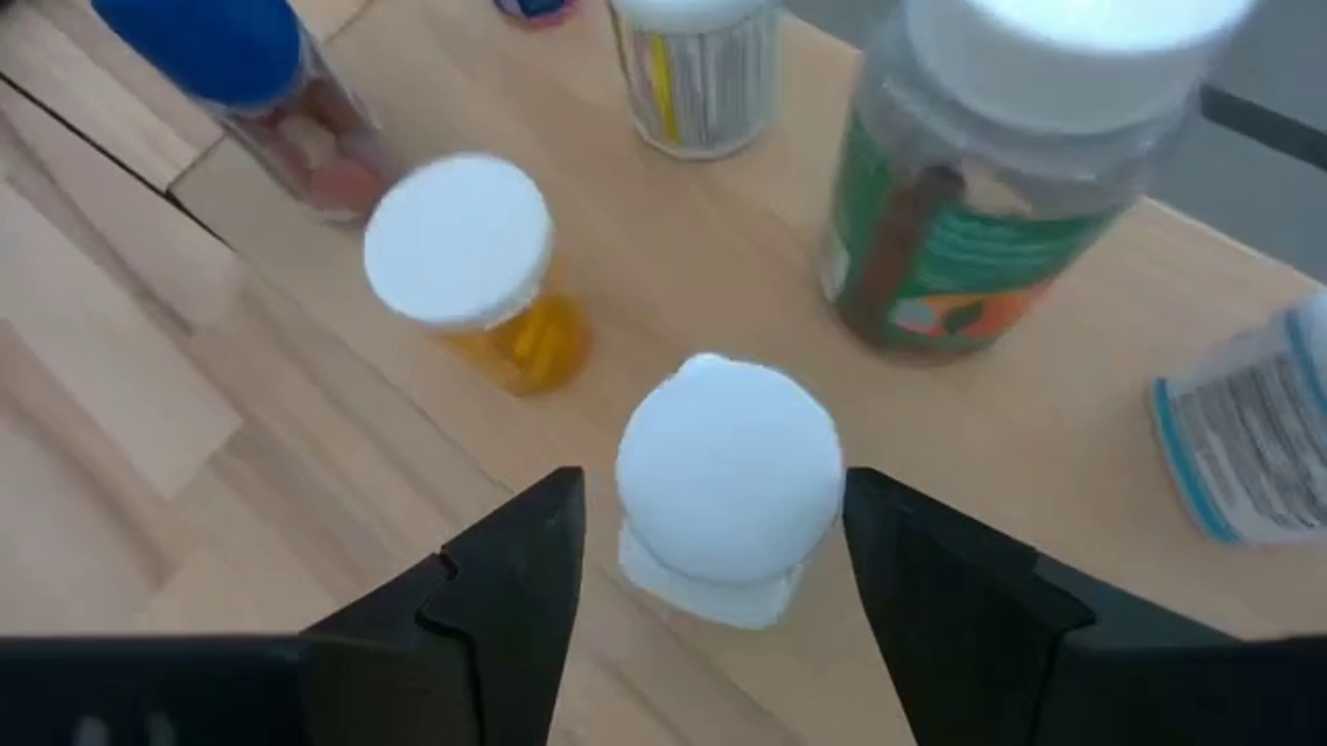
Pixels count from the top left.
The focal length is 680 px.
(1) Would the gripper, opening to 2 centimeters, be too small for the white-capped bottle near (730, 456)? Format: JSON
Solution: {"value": true}
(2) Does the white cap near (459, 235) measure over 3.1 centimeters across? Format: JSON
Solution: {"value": true}
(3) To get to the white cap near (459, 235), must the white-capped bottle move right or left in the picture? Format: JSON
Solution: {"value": "left"}
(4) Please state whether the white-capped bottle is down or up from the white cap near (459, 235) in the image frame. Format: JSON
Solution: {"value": "down"}
